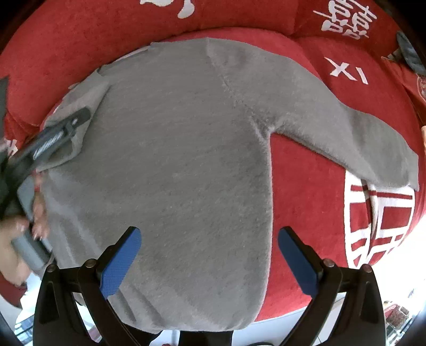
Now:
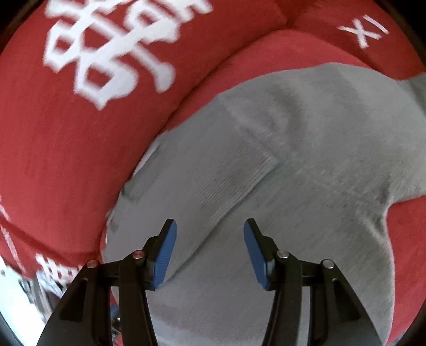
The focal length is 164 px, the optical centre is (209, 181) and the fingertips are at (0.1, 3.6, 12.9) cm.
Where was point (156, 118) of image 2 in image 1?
[162, 30]
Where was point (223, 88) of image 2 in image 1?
[214, 37]
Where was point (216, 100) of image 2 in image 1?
[204, 39]
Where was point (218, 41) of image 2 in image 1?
[233, 12]
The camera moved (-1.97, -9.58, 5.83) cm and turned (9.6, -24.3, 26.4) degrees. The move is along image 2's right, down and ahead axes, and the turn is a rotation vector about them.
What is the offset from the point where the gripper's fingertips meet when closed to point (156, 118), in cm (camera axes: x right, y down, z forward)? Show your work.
In image 1: (162, 30)
Lens distortion: too large to triangulate
Depth ≈ 19.8 cm
Right of the camera ≈ -7.0 cm
Down from the camera ≈ -8.3 cm
From the fingertips = (right, down, depth) − fingertips = (-7.0, -8.3, 19.8) − (0.1, 3.6, 12.9) = (-7.1, -11.9, 6.9) cm
Is that point where the fingertips would close? no
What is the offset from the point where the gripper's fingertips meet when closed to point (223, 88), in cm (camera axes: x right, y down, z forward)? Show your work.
In image 1: (214, 37)
Lens distortion: too large to triangulate
Depth ≈ 18.6 cm
Right of the camera ≈ 1.9 cm
Down from the camera ≈ -11.9 cm
From the fingertips = (right, down, depth) − fingertips = (1.9, -11.9, 18.6) − (0.1, 3.6, 12.9) = (1.8, -15.5, 5.7) cm
Is that point where the fingertips would close? no
